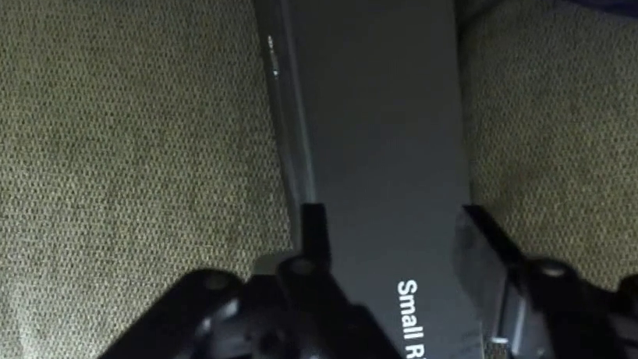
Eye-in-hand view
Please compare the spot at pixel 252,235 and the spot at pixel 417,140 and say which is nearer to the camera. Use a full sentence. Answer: Of the spot at pixel 252,235 and the spot at pixel 417,140, the lower depth value goes to the spot at pixel 417,140.
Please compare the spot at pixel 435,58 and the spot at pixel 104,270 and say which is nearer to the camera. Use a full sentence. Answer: Of the spot at pixel 435,58 and the spot at pixel 104,270, the lower depth value goes to the spot at pixel 435,58.
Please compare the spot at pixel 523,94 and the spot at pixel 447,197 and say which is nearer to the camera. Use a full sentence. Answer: Of the spot at pixel 523,94 and the spot at pixel 447,197, the lower depth value goes to the spot at pixel 447,197.
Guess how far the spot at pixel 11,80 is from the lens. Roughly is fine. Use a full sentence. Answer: The spot at pixel 11,80 has a depth from the camera of 306 millimeters.
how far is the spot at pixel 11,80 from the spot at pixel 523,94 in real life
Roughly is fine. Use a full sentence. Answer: The estimated distance from the spot at pixel 11,80 to the spot at pixel 523,94 is 292 millimeters.
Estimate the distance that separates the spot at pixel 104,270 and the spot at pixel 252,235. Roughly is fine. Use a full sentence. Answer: The real-world distance between the spot at pixel 104,270 and the spot at pixel 252,235 is approximately 83 millimeters.
